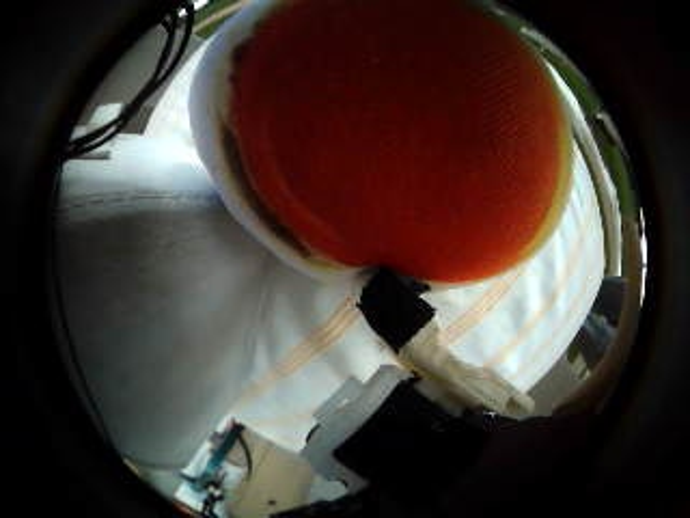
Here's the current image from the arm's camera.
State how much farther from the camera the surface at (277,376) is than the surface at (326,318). 2.6 cm
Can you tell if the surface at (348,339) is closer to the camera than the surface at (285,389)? Yes
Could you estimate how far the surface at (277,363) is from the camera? 12.1 cm
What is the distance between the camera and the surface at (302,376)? 11.9 cm
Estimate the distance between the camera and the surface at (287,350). 11.4 cm
